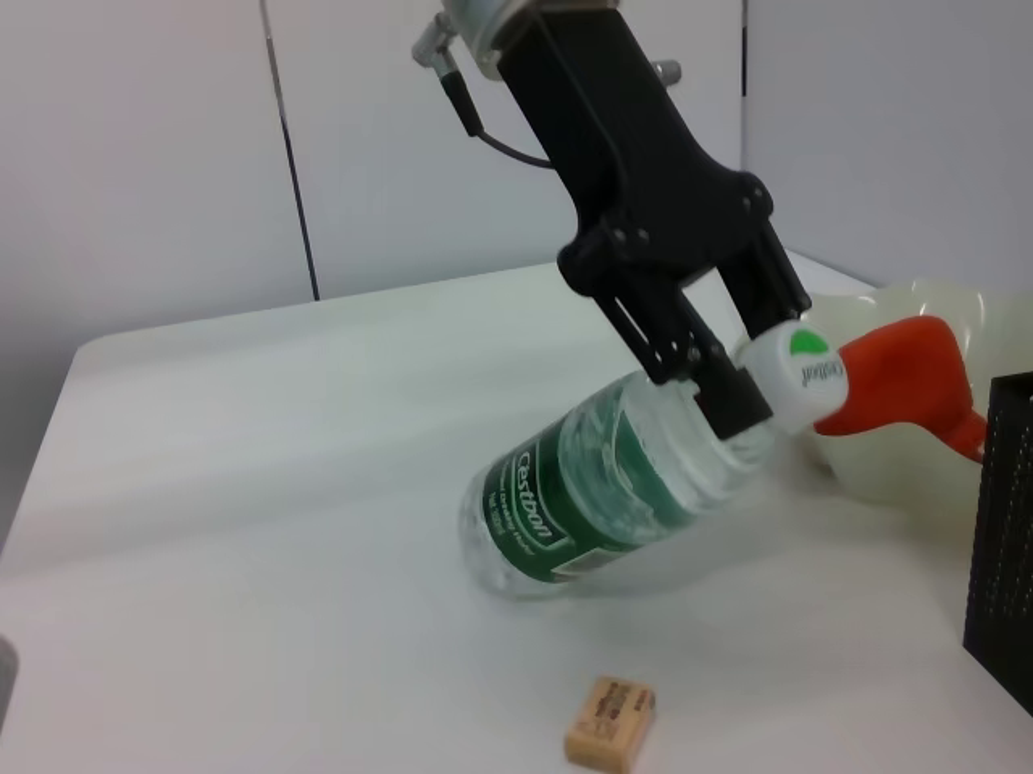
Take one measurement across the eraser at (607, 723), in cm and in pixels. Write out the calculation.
Actual size ≈ 2.4 cm
Opposite edges: (579, 711), (644, 739)
Size in the image = √((644 - 579)² + (739 - 711)²) = 71 px
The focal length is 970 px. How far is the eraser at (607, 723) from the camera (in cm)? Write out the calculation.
Depth = focal length · actual size / size in the image = 970 · 2.4 / 71 = 32.8 cm
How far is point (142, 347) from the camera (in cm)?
76.5
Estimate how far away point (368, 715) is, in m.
0.364
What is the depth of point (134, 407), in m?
0.654
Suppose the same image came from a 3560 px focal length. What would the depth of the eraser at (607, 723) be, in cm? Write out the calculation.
Depth = focal length · actual size / size in the image = 3560 · 2.4 / 71 = 120.3 cm
